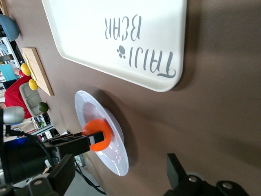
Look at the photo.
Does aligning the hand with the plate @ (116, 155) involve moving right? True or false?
False.
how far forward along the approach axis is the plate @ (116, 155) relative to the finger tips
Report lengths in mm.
206 millimeters.
